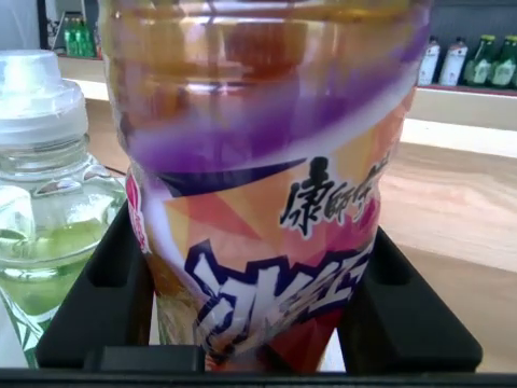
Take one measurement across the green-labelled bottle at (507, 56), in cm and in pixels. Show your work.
Actual size ≈ 20.9 cm
Opposite edges: (496, 86), (516, 35)
Size in the image = √((516 − 496)² + (86 − 35)²) = 55 px
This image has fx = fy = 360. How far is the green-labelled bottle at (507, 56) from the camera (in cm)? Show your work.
Distance from the camera = focal length × actual size ÷ size in the image = 360 × 20.9 ÷ 55 = 136.8 cm
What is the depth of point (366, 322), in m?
0.076
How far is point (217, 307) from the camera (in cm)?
7.6
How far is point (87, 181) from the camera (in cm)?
14.3
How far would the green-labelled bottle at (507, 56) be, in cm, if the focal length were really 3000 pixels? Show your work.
Distance from the camera = focal length × actual size ÷ size in the image = 3000 × 20.9 ÷ 55 = 1140.0 cm
